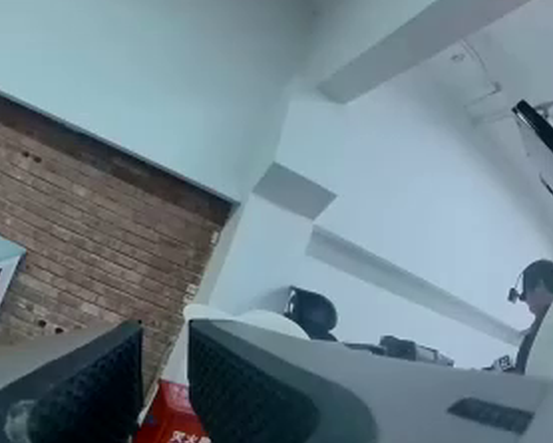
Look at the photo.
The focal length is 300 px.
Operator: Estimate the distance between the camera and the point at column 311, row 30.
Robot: 1.87 metres.
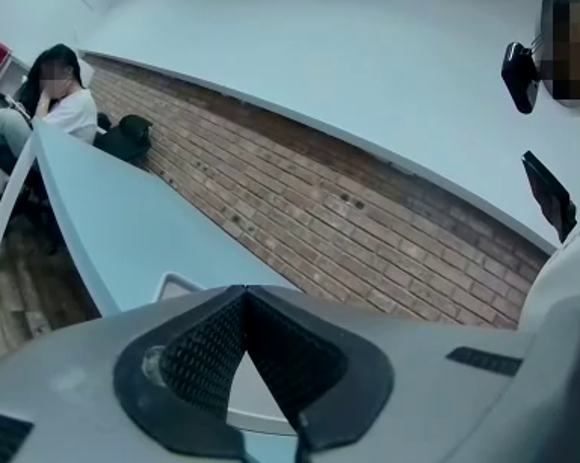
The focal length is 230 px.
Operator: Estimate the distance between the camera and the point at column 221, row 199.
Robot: 1.14 metres.
